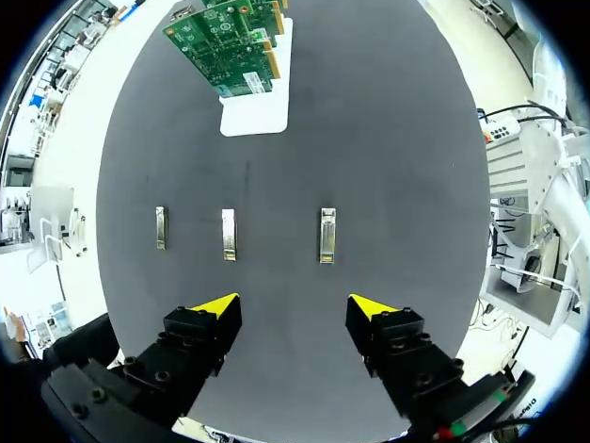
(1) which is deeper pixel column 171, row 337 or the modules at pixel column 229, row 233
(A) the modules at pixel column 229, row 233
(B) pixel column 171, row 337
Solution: (A) the modules at pixel column 229, row 233
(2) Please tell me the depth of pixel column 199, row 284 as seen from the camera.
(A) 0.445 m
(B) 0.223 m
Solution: (B) 0.223 m
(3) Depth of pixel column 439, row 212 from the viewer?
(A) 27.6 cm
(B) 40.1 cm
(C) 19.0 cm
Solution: (C) 19.0 cm
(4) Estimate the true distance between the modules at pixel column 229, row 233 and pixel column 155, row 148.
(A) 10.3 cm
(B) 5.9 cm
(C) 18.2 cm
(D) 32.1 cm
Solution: (C) 18.2 cm
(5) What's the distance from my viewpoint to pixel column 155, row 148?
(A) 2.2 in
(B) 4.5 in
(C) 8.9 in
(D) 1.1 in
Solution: (C) 8.9 in
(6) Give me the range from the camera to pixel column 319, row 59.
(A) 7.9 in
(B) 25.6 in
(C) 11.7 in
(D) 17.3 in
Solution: (A) 7.9 in
